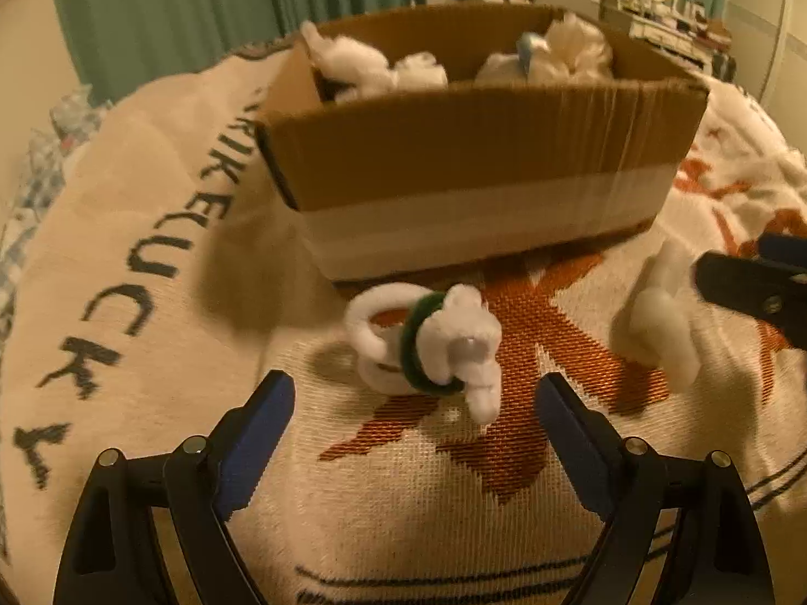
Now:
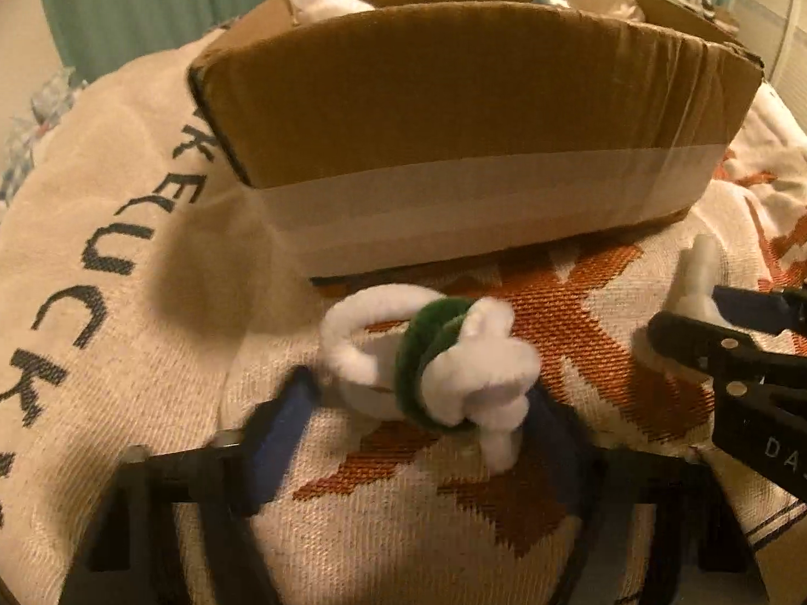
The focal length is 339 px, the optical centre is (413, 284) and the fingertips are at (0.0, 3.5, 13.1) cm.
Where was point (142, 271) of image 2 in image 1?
[185, 275]
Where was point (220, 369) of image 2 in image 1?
[256, 356]
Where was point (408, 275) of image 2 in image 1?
[410, 278]
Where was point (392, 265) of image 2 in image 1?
[398, 270]
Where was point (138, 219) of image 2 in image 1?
[176, 232]
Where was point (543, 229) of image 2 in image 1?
[514, 242]
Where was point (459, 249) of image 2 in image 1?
[449, 258]
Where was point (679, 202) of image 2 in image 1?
[637, 216]
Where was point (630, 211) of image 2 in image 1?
[589, 225]
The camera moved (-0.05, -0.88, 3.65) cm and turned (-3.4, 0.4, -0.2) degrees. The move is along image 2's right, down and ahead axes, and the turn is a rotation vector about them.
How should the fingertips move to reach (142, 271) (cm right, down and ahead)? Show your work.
Match in image 1: (185, 275)
Lens distortion: too large to triangulate
Estimated depth ≈ 12.7 cm
Right of the camera ≈ -13.4 cm
Down from the camera ≈ -0.7 cm
From the fingertips = (right, down, depth) − fingertips = (-13.4, -0.7, 12.7) − (0.0, 3.5, 13.1) = (-13.4, -4.2, -0.4) cm
Between the fingers? no
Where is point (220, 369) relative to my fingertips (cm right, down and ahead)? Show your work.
Match in image 1: (256, 356)
Lens distortion: too large to triangulate
Estimated depth ≈ 12.5 cm
Right of the camera ≈ -8.3 cm
Down from the camera ≈ 3.7 cm
From the fingertips = (right, down, depth) − fingertips = (-8.3, 3.7, 12.5) − (0.0, 3.5, 13.1) = (-8.3, 0.2, -0.6) cm
Between the fingers? no
